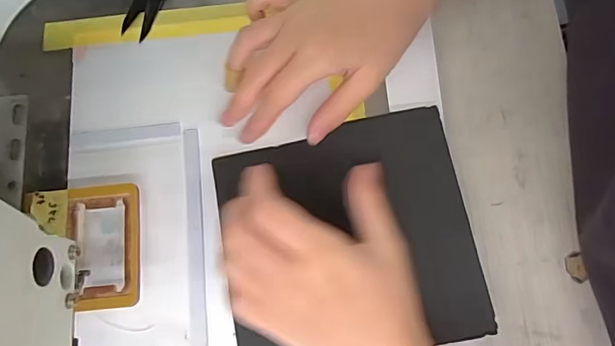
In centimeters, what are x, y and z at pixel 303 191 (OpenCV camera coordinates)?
(-0.3, 1.3, 33.2)

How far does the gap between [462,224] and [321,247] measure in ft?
0.429

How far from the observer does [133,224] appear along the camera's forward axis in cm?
31.4

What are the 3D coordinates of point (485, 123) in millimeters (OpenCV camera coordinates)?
(135, -38, 350)

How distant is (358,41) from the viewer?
11.26 inches

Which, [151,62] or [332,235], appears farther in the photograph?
[151,62]

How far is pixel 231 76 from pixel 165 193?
100 millimetres

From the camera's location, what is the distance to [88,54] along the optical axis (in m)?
0.356

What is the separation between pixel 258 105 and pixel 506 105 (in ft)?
0.626

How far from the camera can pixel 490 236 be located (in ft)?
1.094

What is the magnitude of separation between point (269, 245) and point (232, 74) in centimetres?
12.7

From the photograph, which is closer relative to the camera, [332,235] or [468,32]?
[332,235]

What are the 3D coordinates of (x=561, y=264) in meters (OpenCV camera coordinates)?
(0.176, 0.063, 0.325)

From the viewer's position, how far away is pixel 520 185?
33.9 centimetres

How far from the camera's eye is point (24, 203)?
31.4 centimetres

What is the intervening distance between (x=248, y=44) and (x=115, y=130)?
126 mm

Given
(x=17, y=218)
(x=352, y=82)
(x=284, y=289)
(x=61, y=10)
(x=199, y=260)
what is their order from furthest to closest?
(x=61, y=10) → (x=199, y=260) → (x=352, y=82) → (x=284, y=289) → (x=17, y=218)

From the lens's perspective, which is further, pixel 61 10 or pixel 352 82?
pixel 61 10

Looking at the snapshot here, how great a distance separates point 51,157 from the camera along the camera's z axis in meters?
0.346

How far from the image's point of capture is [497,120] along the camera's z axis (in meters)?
0.350

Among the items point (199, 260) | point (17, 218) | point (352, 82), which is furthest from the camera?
point (199, 260)

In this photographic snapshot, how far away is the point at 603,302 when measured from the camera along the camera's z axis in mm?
273

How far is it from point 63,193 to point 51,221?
0.020m
